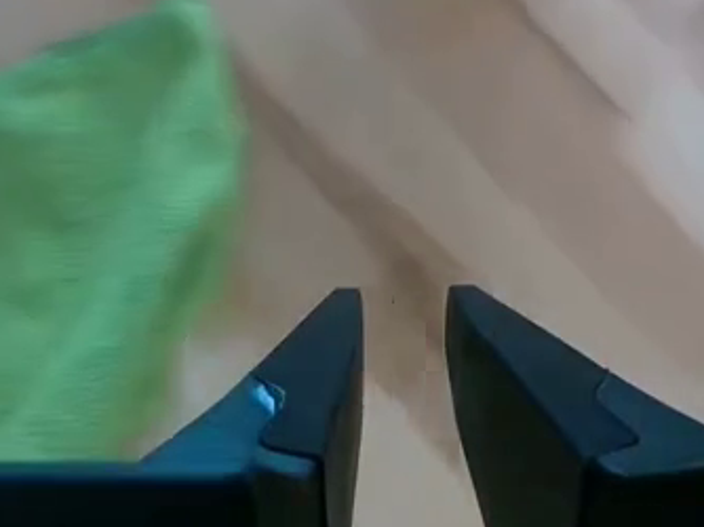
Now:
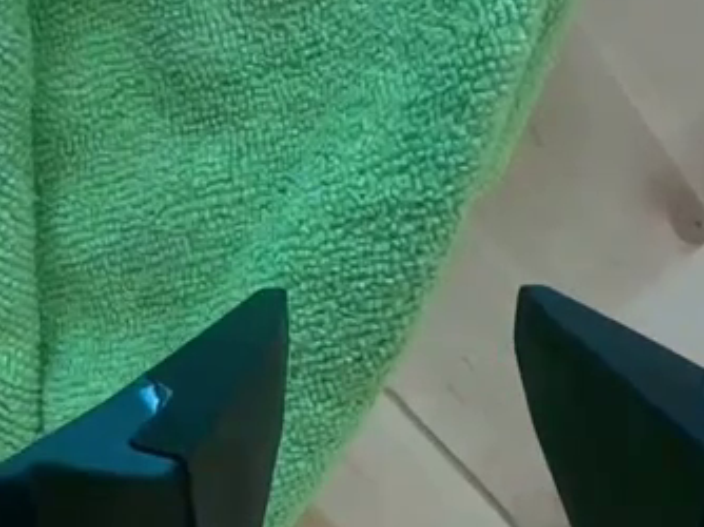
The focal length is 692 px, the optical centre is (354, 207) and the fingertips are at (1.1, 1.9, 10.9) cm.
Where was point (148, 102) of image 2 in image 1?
[2, 303]
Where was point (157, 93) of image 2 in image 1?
[7, 299]
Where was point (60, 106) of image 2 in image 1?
out of view
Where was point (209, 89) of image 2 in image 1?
[36, 296]
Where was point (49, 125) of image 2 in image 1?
out of view
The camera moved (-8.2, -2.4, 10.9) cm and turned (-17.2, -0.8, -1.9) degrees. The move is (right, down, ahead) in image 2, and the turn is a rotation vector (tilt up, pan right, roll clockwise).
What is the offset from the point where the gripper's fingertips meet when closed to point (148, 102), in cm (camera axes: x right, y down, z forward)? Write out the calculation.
Same point in image 1: (2, 303)
Lens distortion: small
Without the rotation = (2, 303) rotated by (17.2, 0.8, 1.9) degrees = (12, 82)
Shift in x = 12 − 148 = -136 px
Pixels from centre = 12 − 354 = -342 px
Depth = (focal length × move right − pixels from centre × move ahead) ÷ shift = (692 × (-8.2) − (-342) × 10.9) ÷ (-136) = (-5674.4 − (-3727.8)) ÷ (-136) = -1946.6 ÷ (-136) = 14.3 cm
Right of the camera = (x − centre x) × depth ÷ focal length = (148 − 354) × 14.3 ÷ 692 = -4.3 cm
Down from the camera = (y − centre y) × depth ÷ focal length = (102 − 207) × 14.3 ÷ 692 = -2.2 cm
From the fingertips = (right, down, depth) − fingertips = (-4.3, -2.2, 14.3) − (1.1, 1.9, 10.9) = (-5.4, -4.1, 3.4) cm
Would the fingertips close on that exact spot? no
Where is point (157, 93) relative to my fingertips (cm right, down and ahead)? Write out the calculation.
Same point in image 1: (7, 299)
Lens distortion: small
Without the rotation = (7, 299) rotated by (17.2, 0.8, 1.9) degrees = (17, 78)
Shift in x = 17 − 157 = -140 px
Pixels from centre = 17 − 354 = -337 px
Depth = (focal length × move right − pixels from centre × move ahead) ÷ shift = (692 × (-8.2) − (-337) × 10.9) ÷ (-140) = (-5674.4 − (-3673.3)) ÷ (-140) = -2001.1 ÷ (-140) = 14.3 cm
Right of the camera = (x − centre x) × depth ÷ focal length = (157 − 354) × 14.3 ÷ 692 = -4.1 cm
Down from the camera = (y − centre y) × depth ÷ focal length = (93 − 207) × 14.3 ÷ 692 = -2.4 cm
From the fingertips = (right, down, depth) − fingertips = (-4.1, -2.4, 14.3) − (1.1, 1.9, 10.9) = (-5.2, -4.3, 3.4) cm
Would the fingertips close on that exact spot? no
